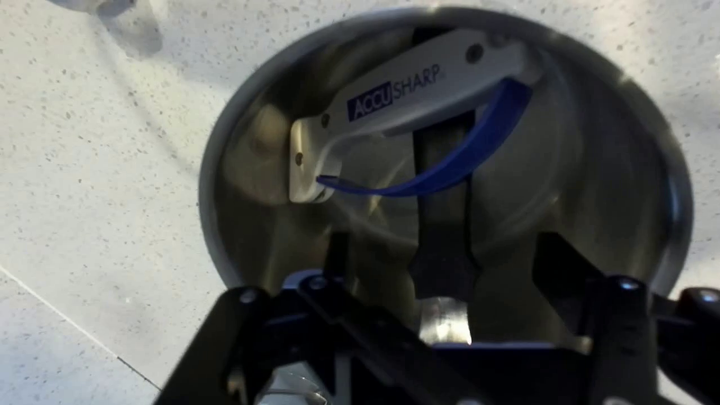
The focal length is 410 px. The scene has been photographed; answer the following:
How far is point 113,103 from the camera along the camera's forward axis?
26.6cm

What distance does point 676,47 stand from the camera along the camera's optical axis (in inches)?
7.60

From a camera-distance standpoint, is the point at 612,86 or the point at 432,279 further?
the point at 432,279

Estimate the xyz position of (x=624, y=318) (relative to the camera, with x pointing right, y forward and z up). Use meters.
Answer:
(0.060, 0.095, -0.026)

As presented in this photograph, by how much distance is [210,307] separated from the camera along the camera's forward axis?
1.181ft

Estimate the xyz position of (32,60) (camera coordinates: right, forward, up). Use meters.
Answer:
(-0.208, 0.260, 0.091)

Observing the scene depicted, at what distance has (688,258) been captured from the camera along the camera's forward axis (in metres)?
0.251

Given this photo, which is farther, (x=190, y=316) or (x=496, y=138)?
(x=190, y=316)

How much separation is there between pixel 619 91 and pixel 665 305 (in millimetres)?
61

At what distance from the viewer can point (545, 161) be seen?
0.230 metres

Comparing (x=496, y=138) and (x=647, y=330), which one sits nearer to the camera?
(x=647, y=330)

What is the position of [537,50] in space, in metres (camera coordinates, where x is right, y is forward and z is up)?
(0.058, 0.137, 0.051)

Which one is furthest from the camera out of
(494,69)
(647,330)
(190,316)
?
(190,316)

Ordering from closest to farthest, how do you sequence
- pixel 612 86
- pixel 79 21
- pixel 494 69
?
pixel 612 86, pixel 494 69, pixel 79 21

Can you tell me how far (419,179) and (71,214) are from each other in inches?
11.79

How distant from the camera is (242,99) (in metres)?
0.137

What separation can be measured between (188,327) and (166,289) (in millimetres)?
48

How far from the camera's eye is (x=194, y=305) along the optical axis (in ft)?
1.190

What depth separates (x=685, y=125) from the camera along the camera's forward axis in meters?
0.211

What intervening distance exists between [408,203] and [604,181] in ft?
0.362

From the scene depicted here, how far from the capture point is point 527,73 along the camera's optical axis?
0.139m

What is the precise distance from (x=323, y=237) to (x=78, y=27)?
0.190 meters

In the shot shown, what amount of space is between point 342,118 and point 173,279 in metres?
0.233
